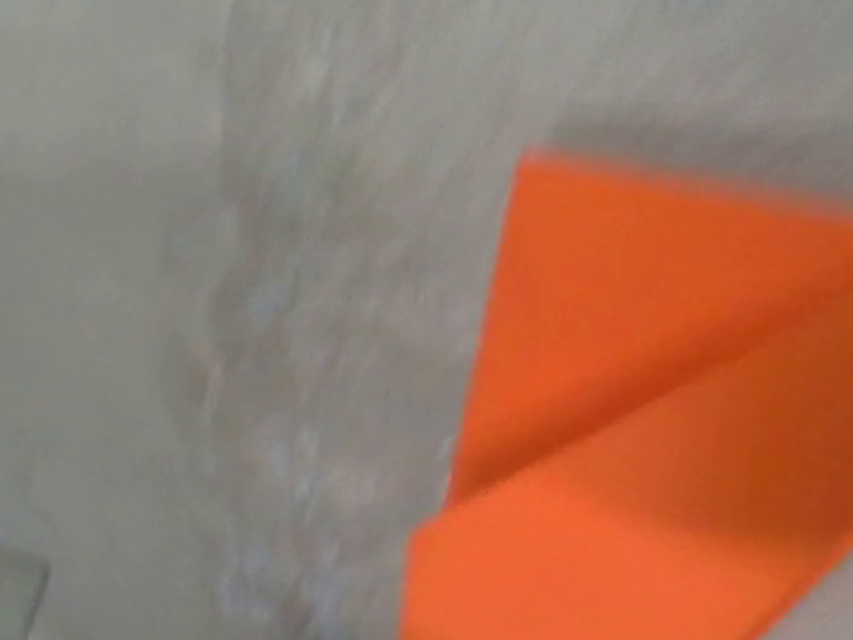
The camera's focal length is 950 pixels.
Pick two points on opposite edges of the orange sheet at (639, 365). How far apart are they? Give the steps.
Actual size ≈ 7.6 cm
Endpoints: (506, 225), (831, 565)
Size in pixels = √((831 − 506)² + (565 − 225)²) = 470 px
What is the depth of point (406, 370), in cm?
18.2
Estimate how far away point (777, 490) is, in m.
0.133
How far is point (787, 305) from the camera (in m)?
0.135
